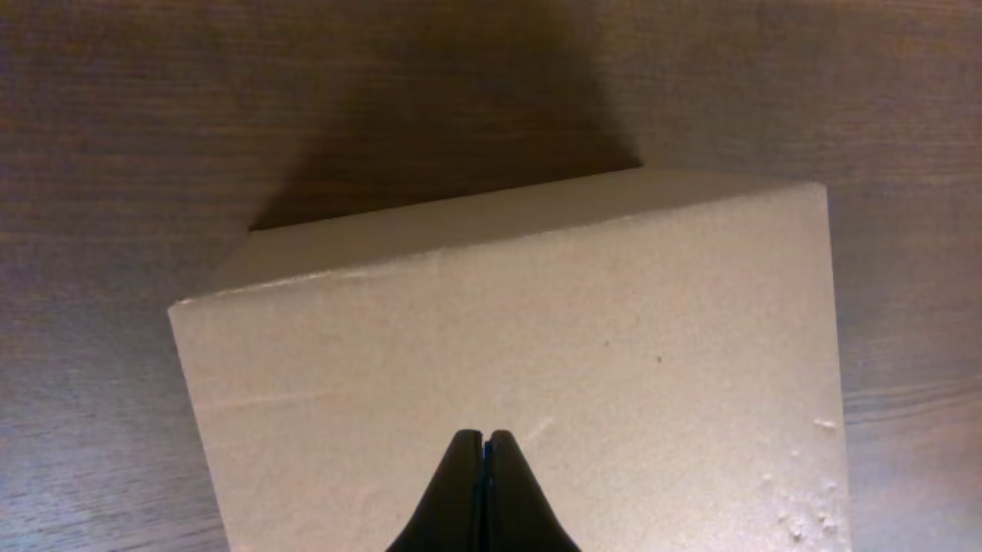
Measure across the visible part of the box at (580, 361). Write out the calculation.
Real span ≈ 19.5 cm
Edge pixels: (184, 369), (836, 357)
Span in pixels = √((836 − 184)² + (369 − 357)²) = 652 px
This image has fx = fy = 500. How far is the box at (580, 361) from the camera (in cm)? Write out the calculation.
Depth = focal length × real span / span in pixels = 500 × 19.5 / 652 = 15.0 cm
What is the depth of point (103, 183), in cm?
19.3
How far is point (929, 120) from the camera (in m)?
0.302
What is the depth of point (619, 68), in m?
0.238
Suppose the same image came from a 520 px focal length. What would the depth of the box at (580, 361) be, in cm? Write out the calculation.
Depth = focal length × real span / span in pixels = 520 × 19.5 / 652 = 15.6 cm
